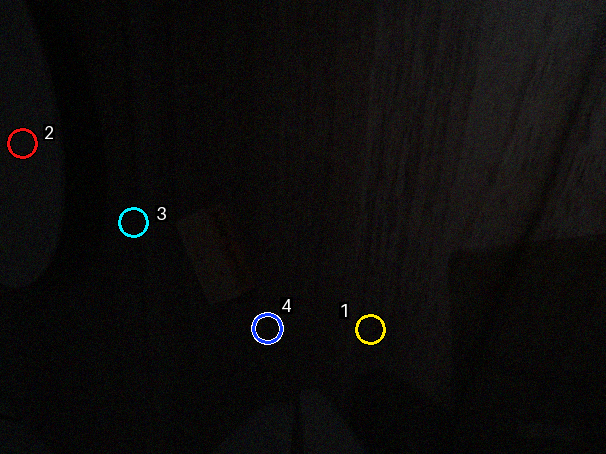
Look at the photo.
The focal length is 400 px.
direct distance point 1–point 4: 4 centimetres
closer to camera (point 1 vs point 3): point 1
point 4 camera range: 16 centimetres
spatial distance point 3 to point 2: 9 centimetres
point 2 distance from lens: 22 centimetres
